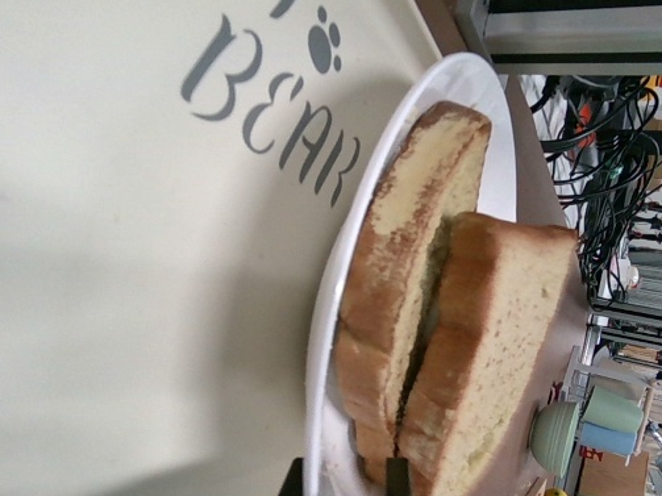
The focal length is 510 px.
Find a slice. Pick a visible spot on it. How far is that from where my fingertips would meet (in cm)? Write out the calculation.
Where the fingertips would meet: pixel (351, 488), depth ≈ 16.4 cm
Slice: pixel (433, 180), depth ≈ 14.5 cm
Ahead = object depth - fingertip depth = 14.5 - 16.4 = -1.9 cm
Right of the fingertips ≈ 2.5 cm
Down from the fingertips ≈ -9.5 cm
Total distance = sqrt(ahead^2 + right^2 + down^2) = sqrt((-1.9)^2 + 2.5^2 + (-9.5)^2) = 10.0 cm
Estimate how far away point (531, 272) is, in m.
0.193
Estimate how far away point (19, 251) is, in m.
0.096
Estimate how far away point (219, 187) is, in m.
0.138
